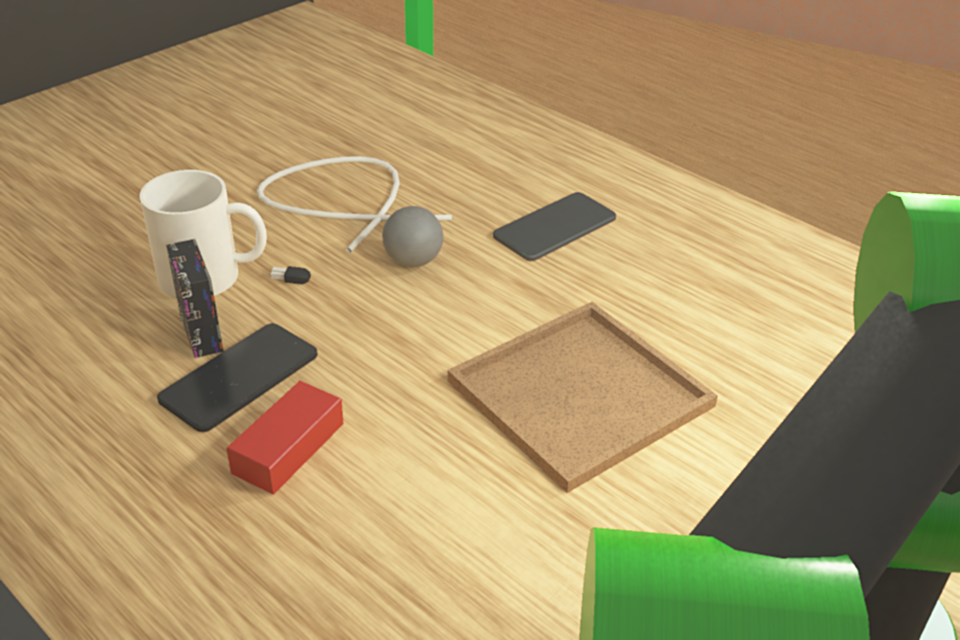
The z-distance from the camera to the ball located at <412, 236> is 111.5 cm.
The actual distance between the block located at <285, 437> and the spot at pixel <758, 463> is close to 49.3 cm.
The image puts the tray located at <581, 394> at a depth of 100.2 cm.
Of the spot at pixel <398, 134> and the spot at pixel <715, 331>, the one sitting further away is the spot at pixel <398, 134>.
From the viewpoint of this photo, the mug located at <196, 225> is 105.5 cm away.
The mug located at <196, 225> lies at a distance from the ball located at <412, 236> of about 22.0 cm.
A string stretched from the tray located at <581, 394> to the spot at pixel <193, 313> would measure 37.6 cm.
The direct distance between the spot at pixel <398, 134> and the spot at pixel <210, 186> works out to 34.9 cm.
